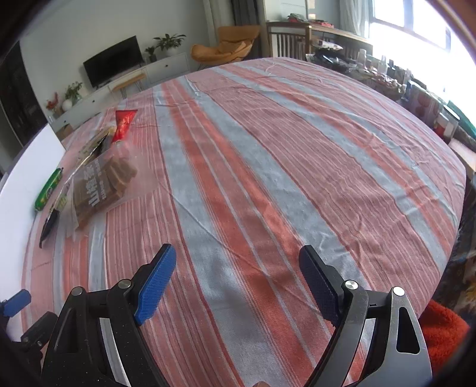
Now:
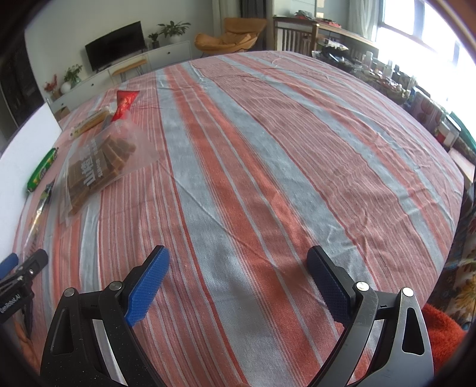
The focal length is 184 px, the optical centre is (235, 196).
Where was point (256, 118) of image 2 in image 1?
[249, 131]
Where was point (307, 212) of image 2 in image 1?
[298, 222]
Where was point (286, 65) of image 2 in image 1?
[280, 72]
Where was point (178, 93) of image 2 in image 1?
[175, 109]
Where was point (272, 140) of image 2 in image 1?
[265, 152]
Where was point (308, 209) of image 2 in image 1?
[300, 218]
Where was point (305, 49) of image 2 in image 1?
[300, 53]
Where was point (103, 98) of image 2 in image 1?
[103, 117]
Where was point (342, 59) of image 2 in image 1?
[336, 59]
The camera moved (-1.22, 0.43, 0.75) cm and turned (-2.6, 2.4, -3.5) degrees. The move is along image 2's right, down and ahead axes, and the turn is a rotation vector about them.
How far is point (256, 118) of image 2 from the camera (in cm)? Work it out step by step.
Same point in image 1: (249, 131)
Lens distortion: too large to triangulate
Estimated depth ≈ 21.2 cm
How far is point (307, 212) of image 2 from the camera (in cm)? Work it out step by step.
Same point in image 1: (298, 222)
Lens distortion: small
Without the rotation = (298, 222) rotated by (2.6, -2.4, 3.5) degrees = (288, 217)
Shift in x = 288 − 307 = -19 px
Pixels from centre = 288 − 235 = 53 px
Depth = (focal length × move right − pixels from centre × move ahead) ÷ shift = (184 × (-1.22) − 53 × 0.75) ÷ (-19) = (-224.48 − 39.75) ÷ (-19) = -264.23 ÷ (-19) = 13.9 cm
